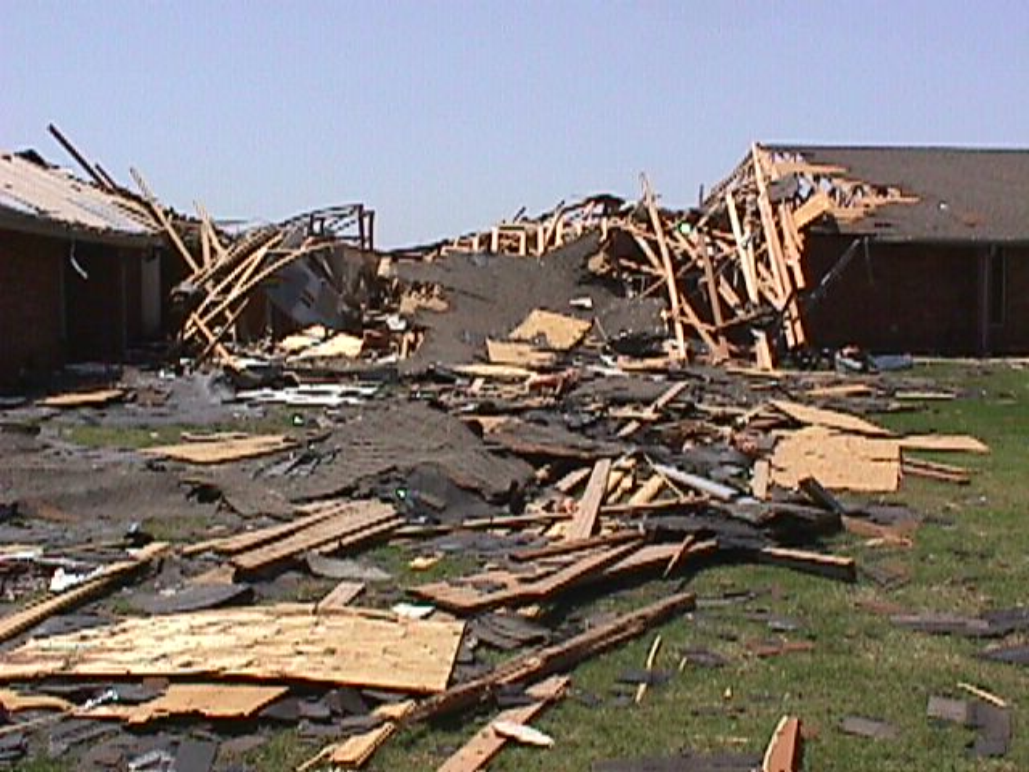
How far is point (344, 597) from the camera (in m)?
7.824
